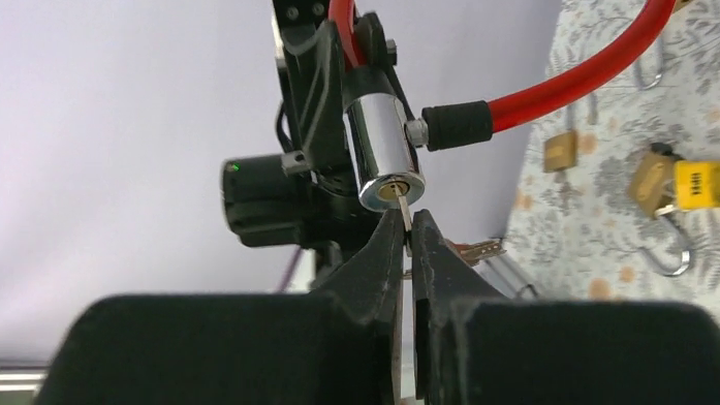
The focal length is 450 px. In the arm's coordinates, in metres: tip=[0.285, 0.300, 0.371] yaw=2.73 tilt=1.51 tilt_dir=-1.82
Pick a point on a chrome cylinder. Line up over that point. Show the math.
Chrome cylinder: at (381, 151)
Where the gripper would land: right of the picture
Gap right in the picture ≈ 0.005 m, after correcting for the viewing angle (in raw pixels, the point is left of the landing spot)
Gap up in the picture ≈ 0.021 m
Picture right, in the arm's axes = (cos(yaw), sin(yaw)) = (cos(2.73), sin(2.73)) = (-0.916, 0.400)
Picture up, in the arm's axes = (-sin(yaw), cos(yaw)) = (-0.400, -0.916)
Move = gap right × picture right + gap up × picture up = 0.005 × (-0.916, 0.400) + 0.021 × (-0.400, -0.916) = (-0.013, -0.017) m
Target = tip + move = (0.285, 0.300) + (-0.013, -0.017) = (0.272, 0.283) m
Distance to move = √((-0.013)² + (-0.017)²) = 0.021 m
Lined up to begin with (within 0.02 m)? 0.021 ≥ 0.02, so no
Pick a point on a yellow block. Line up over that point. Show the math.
Yellow block: at (701, 177)
Where the gripper would land: right of the picture
Gap right in the picture ≈ -0.136 m
Gap up in the picture ≈ 0.139 m
Picture right, in the arm's axes = (cos(yaw), sin(yaw)) = (cos(2.73), sin(2.73)) = (-0.916, 0.400)
Picture up, in the arm's axes = (-sin(yaw), cos(yaw)) = (-0.400, -0.916)
Move = gap right × picture right + gap up × picture up = -0.136 × (-0.916, 0.400) + 0.139 × (-0.400, -0.916) = (0.069, -0.182) m
Target = tip + move = (0.285, 0.300) + (0.069, -0.182) = (0.354, 0.118) m
Distance to move = √(0.069² + (-0.182)²) = 0.195 m
Lined up to begin with (within 0.02 m)? 0.195 ≥ 0.02, so no
